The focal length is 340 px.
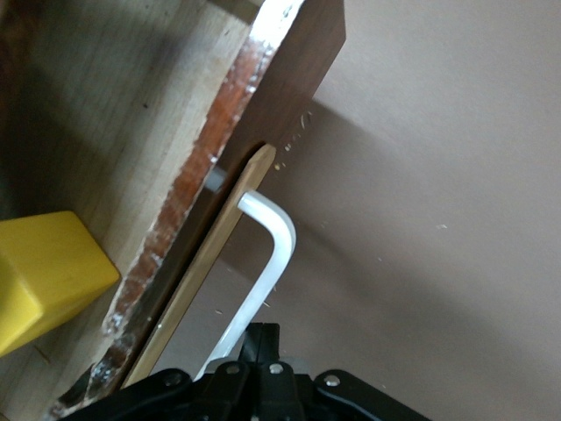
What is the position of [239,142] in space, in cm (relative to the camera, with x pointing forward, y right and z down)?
(11.4, -1.5, -2.4)

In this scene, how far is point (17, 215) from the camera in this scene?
22.8 centimetres

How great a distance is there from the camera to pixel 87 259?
0.20 meters

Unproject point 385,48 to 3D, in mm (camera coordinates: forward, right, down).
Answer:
(260, 79, -128)

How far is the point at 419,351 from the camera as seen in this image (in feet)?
0.94

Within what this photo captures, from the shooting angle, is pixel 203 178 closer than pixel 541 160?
Yes

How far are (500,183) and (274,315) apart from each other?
0.21 m

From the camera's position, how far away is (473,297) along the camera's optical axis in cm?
27.1

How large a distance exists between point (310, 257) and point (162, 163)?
0.15 meters

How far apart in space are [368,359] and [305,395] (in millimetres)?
212

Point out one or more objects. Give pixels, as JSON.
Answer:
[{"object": "white handle", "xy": [282, 247]}]

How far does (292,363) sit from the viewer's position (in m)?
0.23

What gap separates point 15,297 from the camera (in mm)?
165

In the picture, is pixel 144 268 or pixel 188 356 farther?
pixel 188 356

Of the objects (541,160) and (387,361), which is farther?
(387,361)

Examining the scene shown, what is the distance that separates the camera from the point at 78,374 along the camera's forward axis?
0.735 feet

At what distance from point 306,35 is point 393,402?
0.12 metres

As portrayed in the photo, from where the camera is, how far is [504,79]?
0.804 feet
